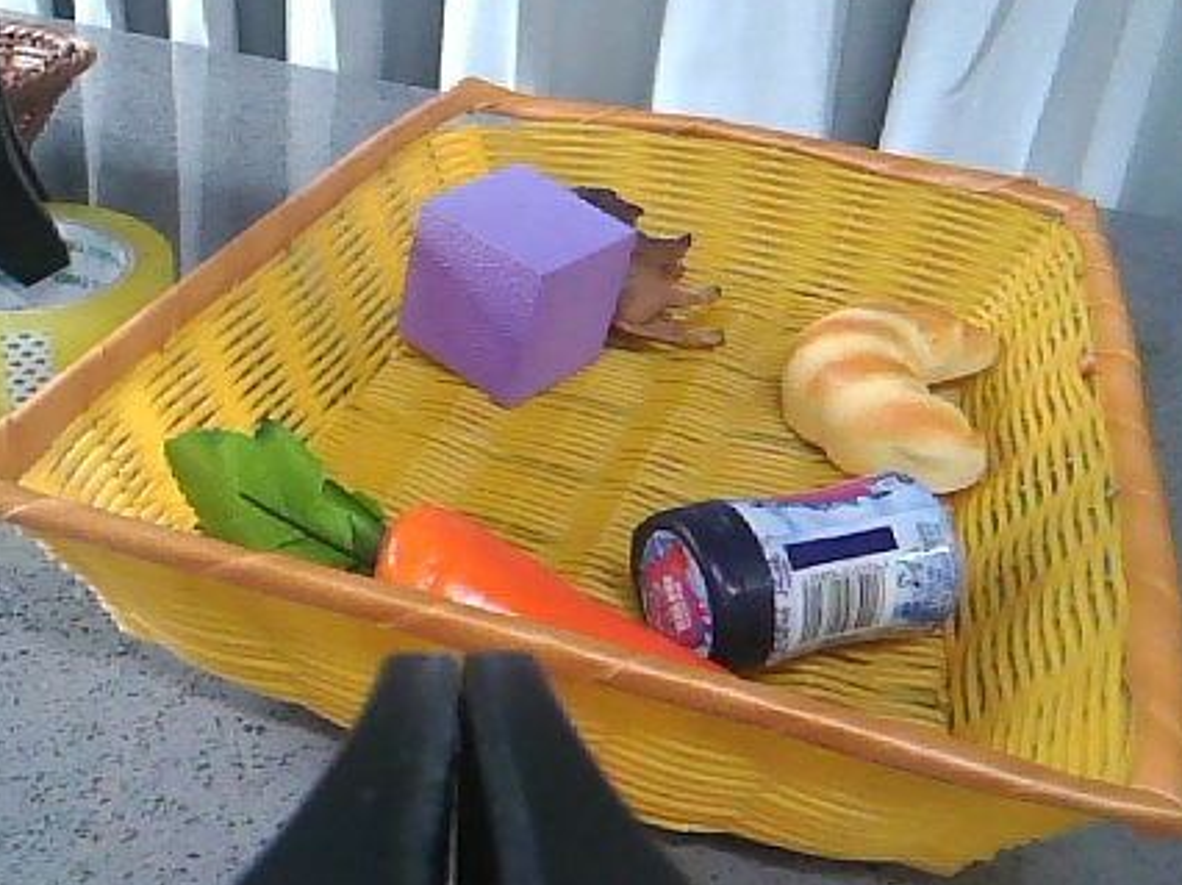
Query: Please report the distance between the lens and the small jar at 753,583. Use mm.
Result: 364 mm.
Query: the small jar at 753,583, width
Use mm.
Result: 42 mm.
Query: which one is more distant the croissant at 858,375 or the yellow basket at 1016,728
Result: The croissant.
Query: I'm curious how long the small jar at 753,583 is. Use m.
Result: 0.090 m.
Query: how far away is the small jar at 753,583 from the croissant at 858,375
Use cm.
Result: 14.1 cm.
